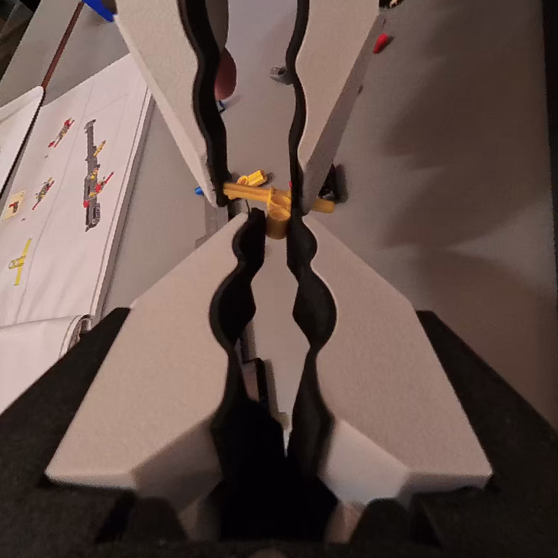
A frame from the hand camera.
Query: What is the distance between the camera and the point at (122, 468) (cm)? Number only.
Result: 6.5
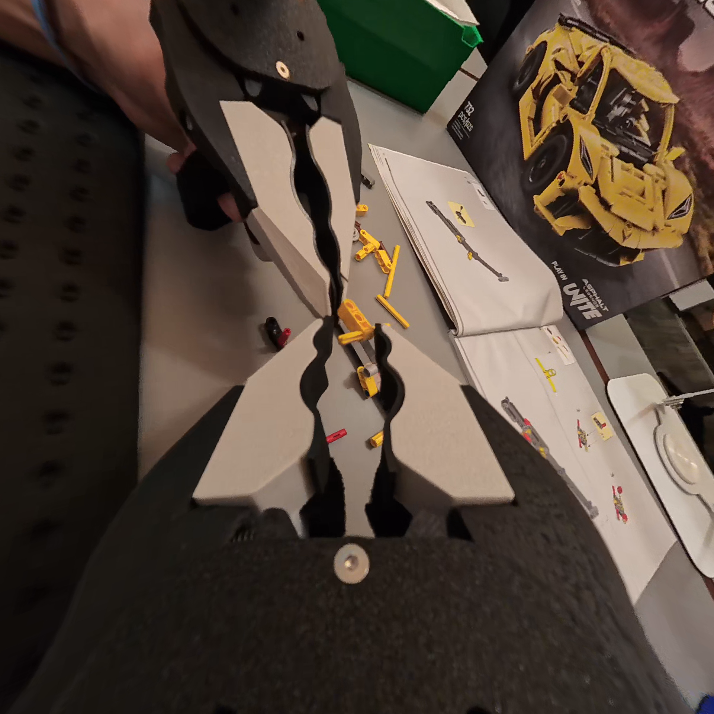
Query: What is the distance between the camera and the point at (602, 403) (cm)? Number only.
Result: 37.0
